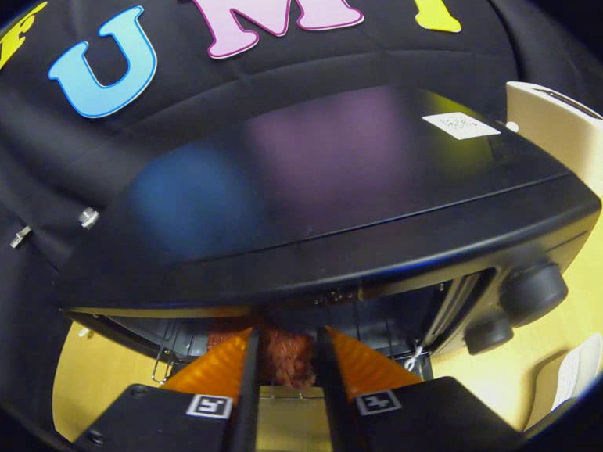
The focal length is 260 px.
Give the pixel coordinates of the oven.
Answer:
(323, 202)

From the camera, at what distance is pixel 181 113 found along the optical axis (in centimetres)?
49.8

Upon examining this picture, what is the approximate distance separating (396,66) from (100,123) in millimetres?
751

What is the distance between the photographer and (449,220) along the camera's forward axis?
68 mm

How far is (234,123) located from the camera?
1.757 ft

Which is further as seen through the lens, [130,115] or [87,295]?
[130,115]

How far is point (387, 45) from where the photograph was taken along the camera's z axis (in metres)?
0.417

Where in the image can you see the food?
(288, 358)

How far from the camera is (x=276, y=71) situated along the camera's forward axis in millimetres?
458

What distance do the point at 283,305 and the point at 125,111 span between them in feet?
2.211

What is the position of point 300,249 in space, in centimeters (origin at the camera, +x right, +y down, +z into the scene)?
(0.0, 0.8, 7.7)

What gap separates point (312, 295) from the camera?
2.64 inches

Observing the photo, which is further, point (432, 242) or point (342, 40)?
point (342, 40)

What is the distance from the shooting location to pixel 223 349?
0.111 m

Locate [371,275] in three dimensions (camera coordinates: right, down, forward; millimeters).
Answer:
(18, 15, 63)

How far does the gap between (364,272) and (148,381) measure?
0.341 m

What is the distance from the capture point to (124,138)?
0.508 meters

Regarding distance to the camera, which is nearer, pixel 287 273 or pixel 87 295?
pixel 287 273

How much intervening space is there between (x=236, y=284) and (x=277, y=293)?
0.014m
